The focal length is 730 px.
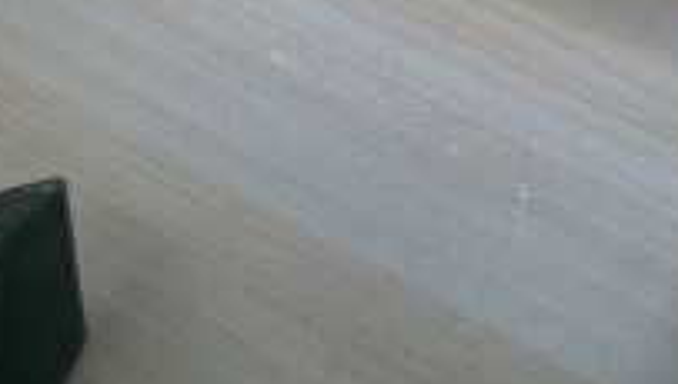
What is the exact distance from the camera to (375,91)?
0.114 m

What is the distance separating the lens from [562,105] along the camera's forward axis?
4.39 inches

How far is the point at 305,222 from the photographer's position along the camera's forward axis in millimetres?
105

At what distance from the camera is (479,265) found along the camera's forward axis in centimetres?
10.1

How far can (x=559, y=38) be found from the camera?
0.117 metres

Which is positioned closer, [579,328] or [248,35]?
[579,328]

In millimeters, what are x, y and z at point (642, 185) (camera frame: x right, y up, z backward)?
(45, 1, -105)

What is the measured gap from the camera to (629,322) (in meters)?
0.097

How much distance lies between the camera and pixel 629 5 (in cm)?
11.9

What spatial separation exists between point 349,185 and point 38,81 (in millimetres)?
53

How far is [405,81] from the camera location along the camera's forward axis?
0.114 meters

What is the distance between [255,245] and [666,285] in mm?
57

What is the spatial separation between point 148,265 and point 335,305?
27 millimetres

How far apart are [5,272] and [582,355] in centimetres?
7.0

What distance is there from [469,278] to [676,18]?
5.8cm

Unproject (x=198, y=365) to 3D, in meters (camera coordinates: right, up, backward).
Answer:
(-0.018, -0.023, -0.097)

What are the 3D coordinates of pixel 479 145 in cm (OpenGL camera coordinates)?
(2.1, 0.7, -10.9)

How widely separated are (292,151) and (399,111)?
0.058 ft

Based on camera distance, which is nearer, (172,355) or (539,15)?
(172,355)

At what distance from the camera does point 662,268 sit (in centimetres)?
10.0
